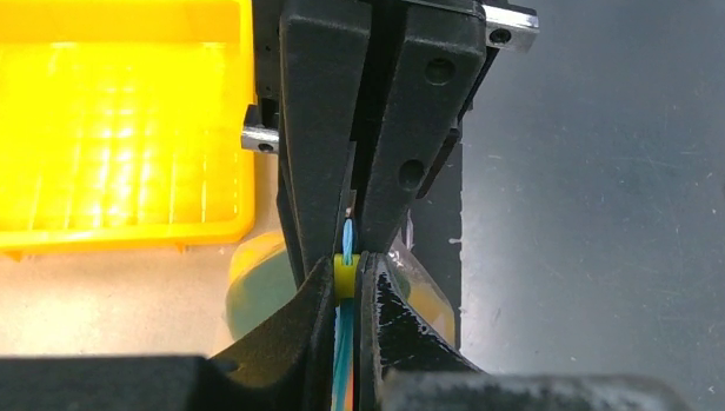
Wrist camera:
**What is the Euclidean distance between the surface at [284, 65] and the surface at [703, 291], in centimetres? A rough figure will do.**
Around 50 centimetres, point to point.

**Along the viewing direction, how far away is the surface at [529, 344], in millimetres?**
About 431 millimetres from the camera.

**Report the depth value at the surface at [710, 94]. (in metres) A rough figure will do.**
I'd estimate 0.56 metres.

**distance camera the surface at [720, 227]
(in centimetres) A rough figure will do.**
49 centimetres.

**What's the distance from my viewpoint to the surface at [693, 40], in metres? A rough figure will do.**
Depth: 0.59 metres.

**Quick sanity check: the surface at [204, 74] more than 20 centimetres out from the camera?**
yes

